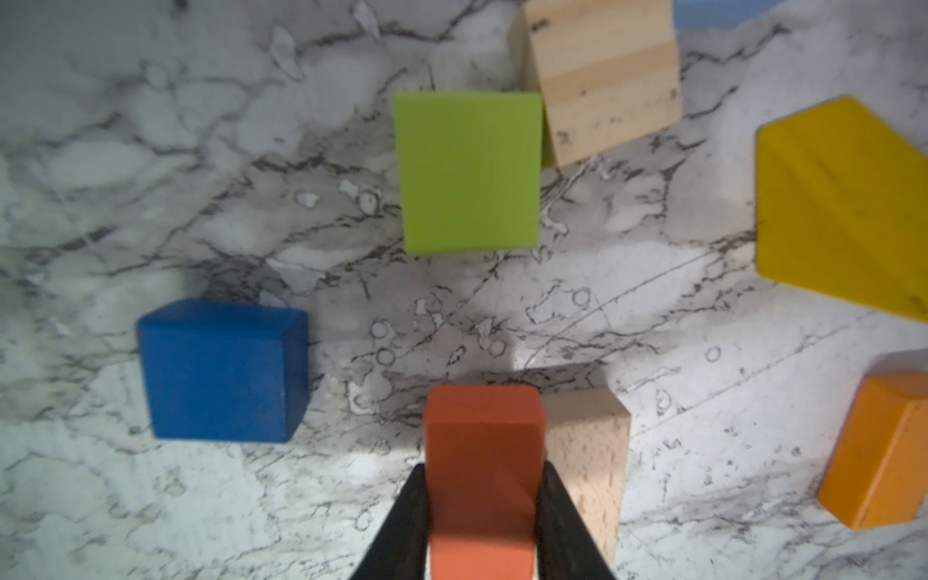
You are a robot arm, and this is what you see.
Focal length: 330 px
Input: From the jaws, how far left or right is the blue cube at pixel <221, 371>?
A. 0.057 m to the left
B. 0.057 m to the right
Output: A. 0.057 m to the left
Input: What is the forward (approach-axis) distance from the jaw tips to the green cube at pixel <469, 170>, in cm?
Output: 1.0 cm
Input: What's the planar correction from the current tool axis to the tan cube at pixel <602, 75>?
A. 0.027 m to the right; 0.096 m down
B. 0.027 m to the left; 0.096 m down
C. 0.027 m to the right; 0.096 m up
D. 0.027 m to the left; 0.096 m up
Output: C. 0.027 m to the right; 0.096 m up
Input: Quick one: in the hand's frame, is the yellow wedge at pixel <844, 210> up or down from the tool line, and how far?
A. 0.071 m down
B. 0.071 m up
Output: B. 0.071 m up
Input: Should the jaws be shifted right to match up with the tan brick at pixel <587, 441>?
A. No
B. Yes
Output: B. Yes
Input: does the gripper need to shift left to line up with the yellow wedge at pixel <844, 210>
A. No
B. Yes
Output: A. No
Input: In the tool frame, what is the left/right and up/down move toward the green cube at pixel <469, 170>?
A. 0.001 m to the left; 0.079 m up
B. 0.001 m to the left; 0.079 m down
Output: A. 0.001 m to the left; 0.079 m up
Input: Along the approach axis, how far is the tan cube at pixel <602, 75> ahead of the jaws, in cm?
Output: 1.7 cm
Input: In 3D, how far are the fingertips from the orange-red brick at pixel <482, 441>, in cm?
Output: 2.4 cm
